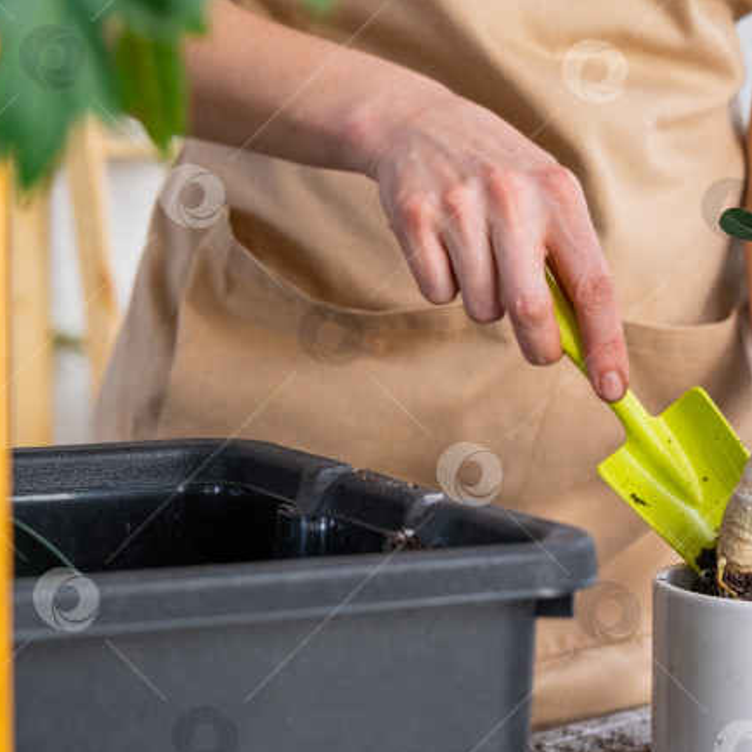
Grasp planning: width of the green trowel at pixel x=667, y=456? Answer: 5.9cm.
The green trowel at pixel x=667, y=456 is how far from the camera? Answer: 92.8cm.
